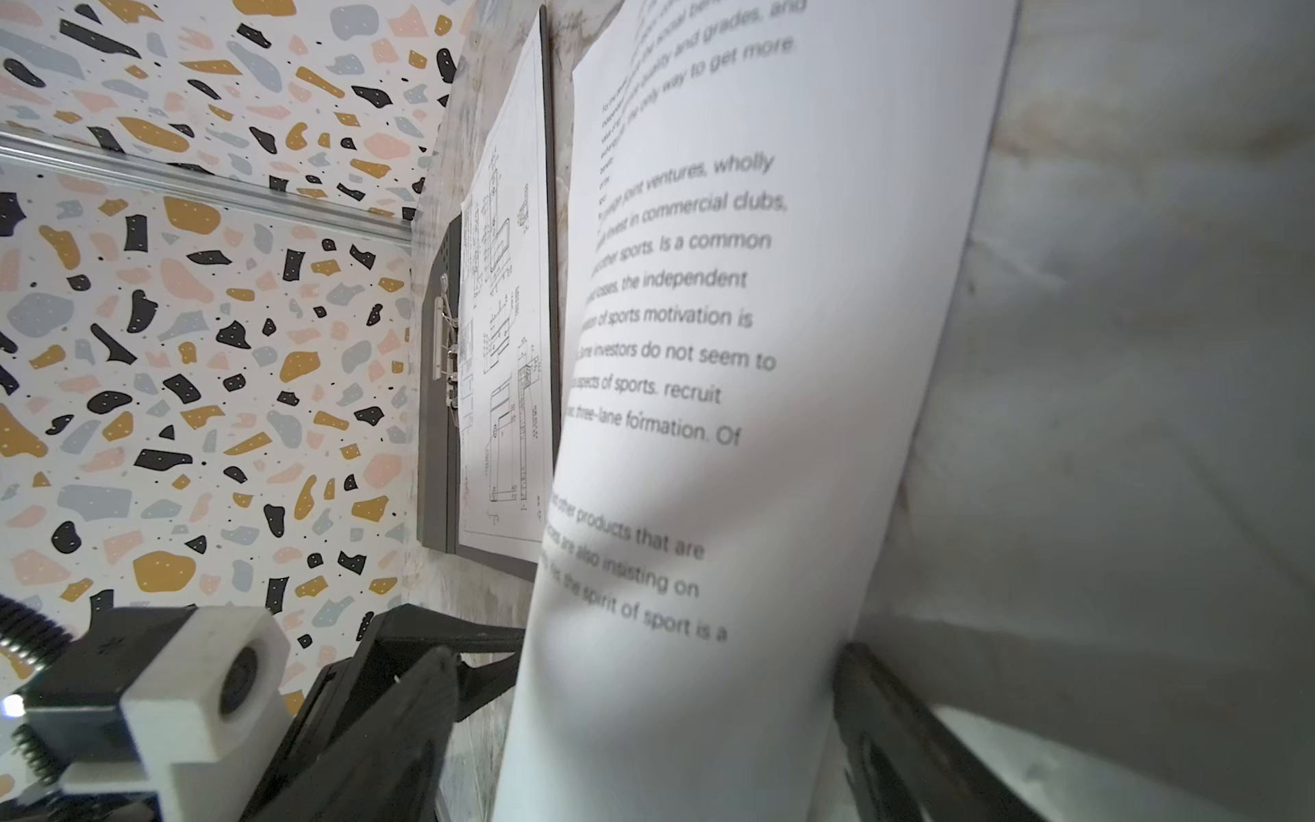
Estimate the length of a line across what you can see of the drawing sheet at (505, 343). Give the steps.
True size ≈ 29.9 cm
Opposite edges: (503, 102), (507, 555)
Size in the image = √((507 - 503)² + (555 - 102)²) = 453 px
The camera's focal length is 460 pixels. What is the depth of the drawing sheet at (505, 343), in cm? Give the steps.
Depth = focal length · true size / size in the image = 460 · 29.9 / 453 = 30.4 cm
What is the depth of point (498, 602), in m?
0.300
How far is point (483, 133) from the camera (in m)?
0.400
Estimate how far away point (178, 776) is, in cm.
13.5
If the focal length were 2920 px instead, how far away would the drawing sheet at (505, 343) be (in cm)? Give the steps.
Depth = focal length · true size / size in the image = 2920 · 29.9 / 453 = 192.7 cm
